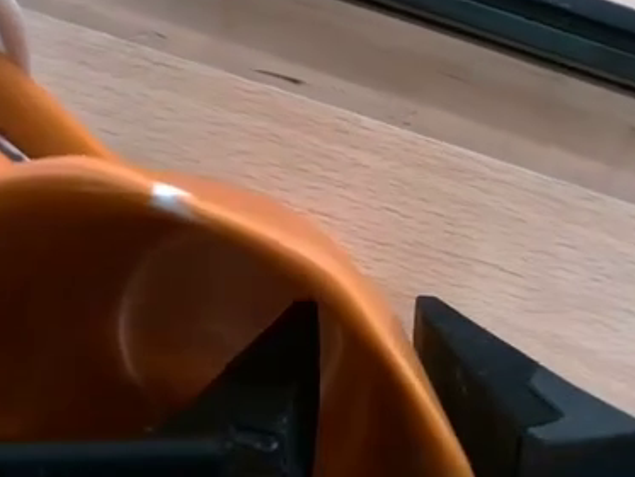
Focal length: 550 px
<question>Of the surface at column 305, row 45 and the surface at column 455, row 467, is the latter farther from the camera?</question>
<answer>No</answer>
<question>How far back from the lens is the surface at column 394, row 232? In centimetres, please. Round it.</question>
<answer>15</answer>
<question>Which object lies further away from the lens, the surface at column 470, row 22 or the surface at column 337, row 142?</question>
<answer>surface at column 470, row 22</answer>
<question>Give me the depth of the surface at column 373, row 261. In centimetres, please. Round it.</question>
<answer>15</answer>
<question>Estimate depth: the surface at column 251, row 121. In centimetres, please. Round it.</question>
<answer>15</answer>
